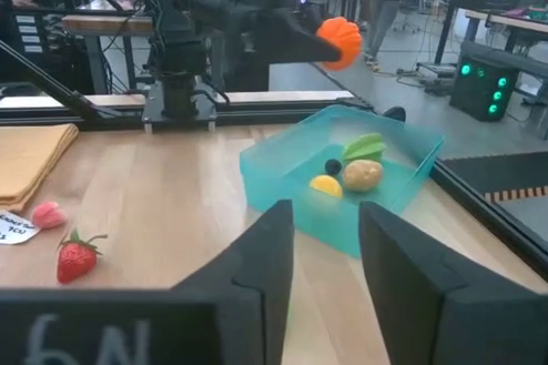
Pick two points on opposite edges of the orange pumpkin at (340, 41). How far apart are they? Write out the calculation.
Actual size ≈ 5.8 cm
Edge pixels: (335, 17), (346, 67)
Size in pixels = √((346 - 335)² + (67 - 17)²) = 51 px
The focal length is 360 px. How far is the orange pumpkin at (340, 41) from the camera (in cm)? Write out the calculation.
Depth = focal length · actual size / size in pixels = 360 · 5.8 / 51 = 40.9 cm
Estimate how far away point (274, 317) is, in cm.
6.9
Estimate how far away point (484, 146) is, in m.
2.572
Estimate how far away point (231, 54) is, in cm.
38.9
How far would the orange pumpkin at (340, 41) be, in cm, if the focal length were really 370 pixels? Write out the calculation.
Depth = focal length · actual size / size in pixels = 370 · 5.8 / 51 = 42.1 cm
